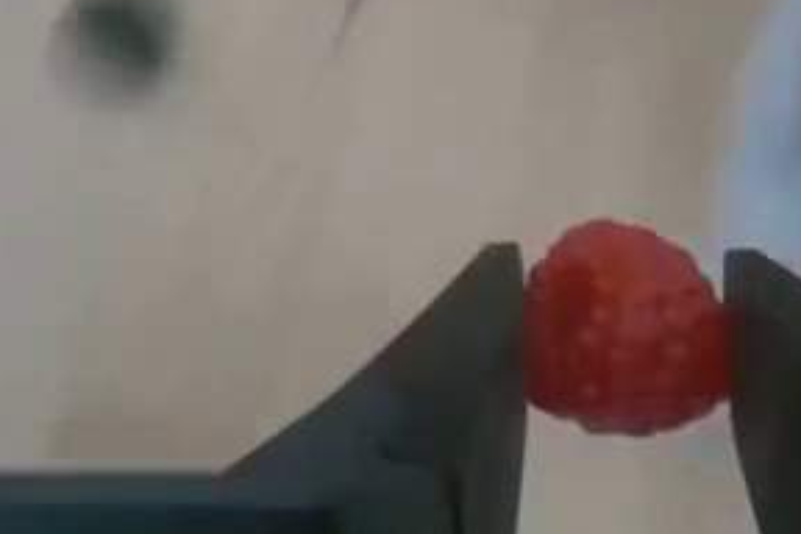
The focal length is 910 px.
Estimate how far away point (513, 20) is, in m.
0.24
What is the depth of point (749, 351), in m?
0.09
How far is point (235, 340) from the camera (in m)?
0.21
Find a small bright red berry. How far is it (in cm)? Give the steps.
Position in the image: (621, 326)
Edge pixels: (628, 223), (628, 435)
Span in pixels = 435 - 223 = 212 px
True span ≈ 2.4 cm
Depth = focal length × true span / span in pixels = 910 × 2.4 / 212 = 10.3 cm
